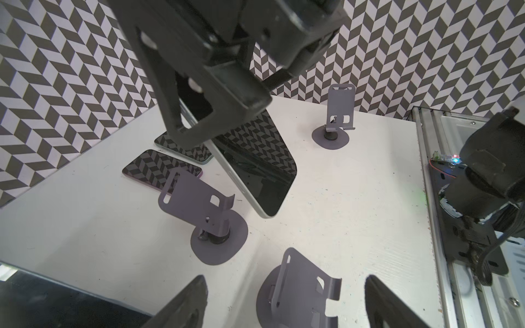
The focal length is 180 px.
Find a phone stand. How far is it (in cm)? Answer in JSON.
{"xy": [216, 224], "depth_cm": 23.9}
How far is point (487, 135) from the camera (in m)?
0.249
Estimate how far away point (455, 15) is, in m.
0.382
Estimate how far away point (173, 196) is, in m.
0.202
